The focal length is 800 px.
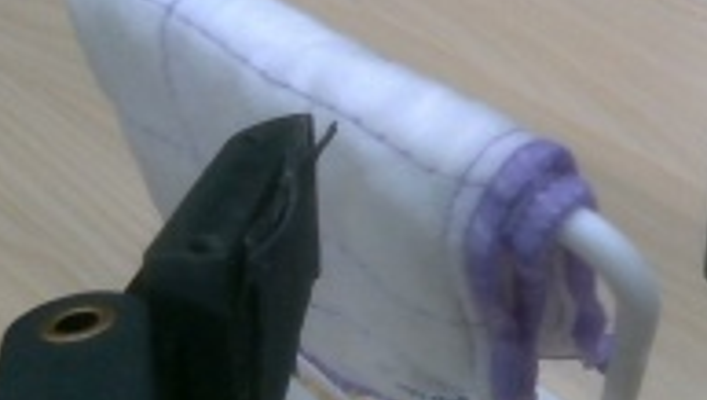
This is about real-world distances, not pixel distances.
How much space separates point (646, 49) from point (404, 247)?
30.1cm

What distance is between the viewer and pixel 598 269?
0.431 feet

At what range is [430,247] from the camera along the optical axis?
0.145 meters

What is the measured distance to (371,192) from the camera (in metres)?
0.149

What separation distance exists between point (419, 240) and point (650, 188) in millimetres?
242

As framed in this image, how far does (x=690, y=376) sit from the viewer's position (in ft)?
0.995

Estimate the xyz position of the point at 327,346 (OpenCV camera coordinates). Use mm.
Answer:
(-7, 42, 240)

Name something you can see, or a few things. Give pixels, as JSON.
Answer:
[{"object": "upright hoop", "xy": [620, 339]}]

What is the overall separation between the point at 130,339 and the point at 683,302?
299 millimetres

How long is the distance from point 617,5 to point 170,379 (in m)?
0.405

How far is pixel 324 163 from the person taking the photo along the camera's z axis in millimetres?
157

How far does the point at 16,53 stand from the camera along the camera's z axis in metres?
0.486

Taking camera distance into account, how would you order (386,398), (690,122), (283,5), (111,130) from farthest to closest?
(111,130)
(690,122)
(386,398)
(283,5)

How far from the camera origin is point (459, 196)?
0.135 m

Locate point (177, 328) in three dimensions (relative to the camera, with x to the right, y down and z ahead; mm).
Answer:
(-15, 11, 72)

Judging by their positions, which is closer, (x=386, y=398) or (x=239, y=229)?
(x=239, y=229)

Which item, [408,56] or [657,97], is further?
[408,56]

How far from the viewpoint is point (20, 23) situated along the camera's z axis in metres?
0.503
